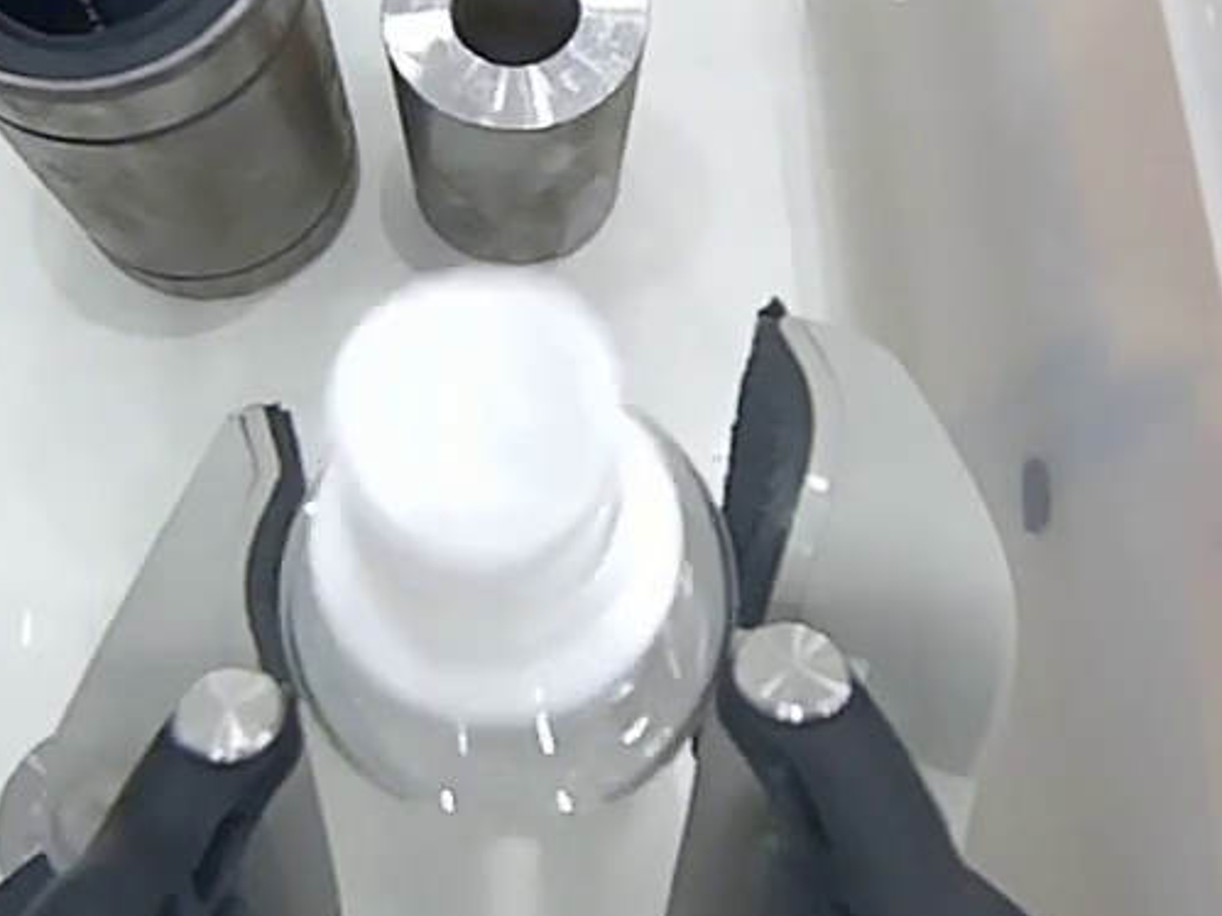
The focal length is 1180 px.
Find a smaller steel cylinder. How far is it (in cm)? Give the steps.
Pixel: (513, 8)
Endpoints: (393, 79), (637, 79)
Span in pixels = 637 - 393 = 244 px
Actual span ~ 3.4 cm
Distance from the camera = focal length * actual span / span in pixels = 1180 * 3.4 / 244 = 16.4 cm
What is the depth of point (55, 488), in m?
0.20
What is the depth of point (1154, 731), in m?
0.12
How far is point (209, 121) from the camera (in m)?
0.16
